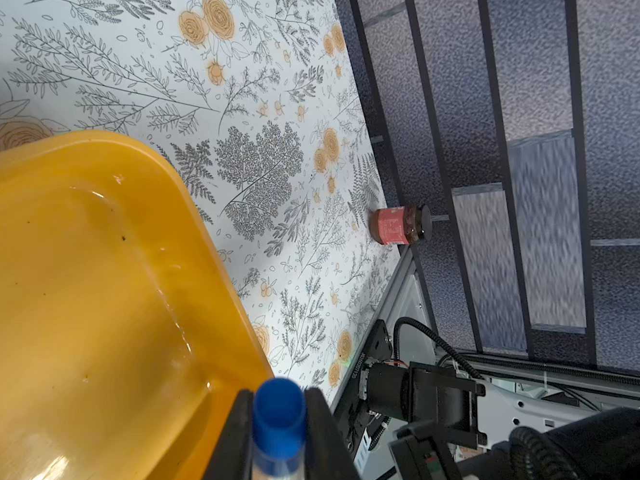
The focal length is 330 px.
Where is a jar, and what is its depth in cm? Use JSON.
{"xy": [397, 224], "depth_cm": 50.4}
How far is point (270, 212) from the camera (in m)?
0.355
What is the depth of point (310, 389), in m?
0.091
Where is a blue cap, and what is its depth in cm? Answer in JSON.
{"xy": [277, 399], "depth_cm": 8.2}
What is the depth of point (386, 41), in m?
0.549
